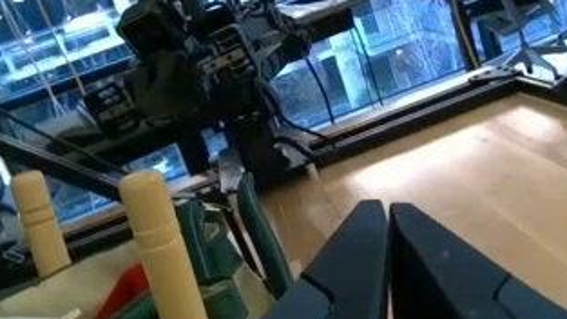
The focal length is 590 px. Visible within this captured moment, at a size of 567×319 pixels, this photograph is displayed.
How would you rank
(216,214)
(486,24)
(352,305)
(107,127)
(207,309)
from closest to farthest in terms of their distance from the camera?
(352,305)
(207,309)
(216,214)
(107,127)
(486,24)

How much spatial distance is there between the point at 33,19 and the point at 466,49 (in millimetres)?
2479

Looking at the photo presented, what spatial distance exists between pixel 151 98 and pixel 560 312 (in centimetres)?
55.3

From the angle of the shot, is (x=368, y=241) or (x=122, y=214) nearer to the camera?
(x=368, y=241)

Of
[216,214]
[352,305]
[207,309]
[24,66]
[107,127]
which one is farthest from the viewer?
[24,66]

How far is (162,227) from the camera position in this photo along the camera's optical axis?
233 millimetres

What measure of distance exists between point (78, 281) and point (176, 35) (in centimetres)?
34.1

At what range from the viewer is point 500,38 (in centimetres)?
331.1

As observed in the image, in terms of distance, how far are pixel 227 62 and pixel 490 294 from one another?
1.833ft

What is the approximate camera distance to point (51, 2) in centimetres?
349.8

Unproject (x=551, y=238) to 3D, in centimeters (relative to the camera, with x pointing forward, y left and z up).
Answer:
(44.6, -21.0, -6.2)

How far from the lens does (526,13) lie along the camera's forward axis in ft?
10.48

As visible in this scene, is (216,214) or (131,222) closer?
(131,222)

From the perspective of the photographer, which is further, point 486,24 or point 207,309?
point 486,24

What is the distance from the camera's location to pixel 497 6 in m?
3.18

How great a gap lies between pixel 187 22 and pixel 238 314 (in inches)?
17.30

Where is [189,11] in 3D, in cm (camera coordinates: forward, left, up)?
(65.1, 10.2, 16.3)

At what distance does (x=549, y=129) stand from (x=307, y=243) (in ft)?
0.98

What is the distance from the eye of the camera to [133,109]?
625mm

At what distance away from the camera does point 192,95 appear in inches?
23.80

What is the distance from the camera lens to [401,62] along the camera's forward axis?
3.71m

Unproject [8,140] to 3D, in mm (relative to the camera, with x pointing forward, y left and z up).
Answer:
(725, 322, 24)

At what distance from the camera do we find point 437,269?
0.252 feet
